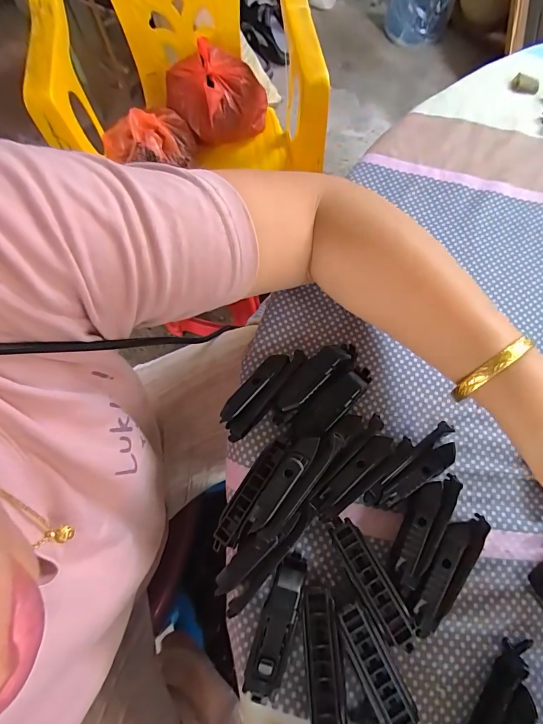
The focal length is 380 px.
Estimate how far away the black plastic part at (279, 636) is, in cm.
22.6
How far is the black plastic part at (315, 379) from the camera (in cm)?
27.8
